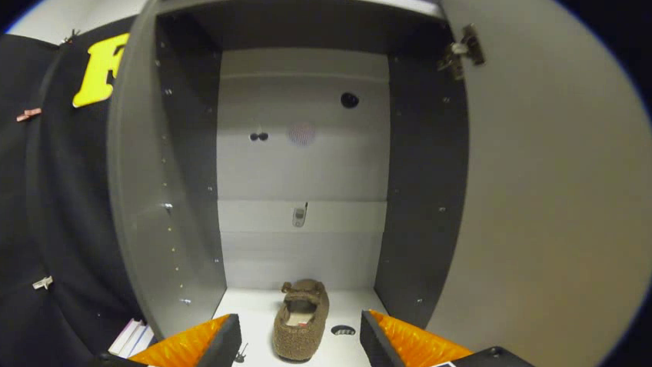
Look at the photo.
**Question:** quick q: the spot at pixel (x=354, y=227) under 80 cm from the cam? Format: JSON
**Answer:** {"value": true}

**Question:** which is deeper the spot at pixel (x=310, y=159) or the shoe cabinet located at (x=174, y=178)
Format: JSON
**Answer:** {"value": "spot at pixel (x=310, y=159)"}

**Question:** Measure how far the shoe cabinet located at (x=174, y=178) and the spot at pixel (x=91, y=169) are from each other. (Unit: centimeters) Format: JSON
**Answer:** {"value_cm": 50.2}

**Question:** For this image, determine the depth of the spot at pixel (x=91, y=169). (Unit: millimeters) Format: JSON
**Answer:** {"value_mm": 480}

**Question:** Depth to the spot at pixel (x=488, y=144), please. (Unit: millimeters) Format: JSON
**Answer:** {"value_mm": 217}

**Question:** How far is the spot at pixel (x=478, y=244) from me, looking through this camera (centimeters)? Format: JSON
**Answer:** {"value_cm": 22.7}

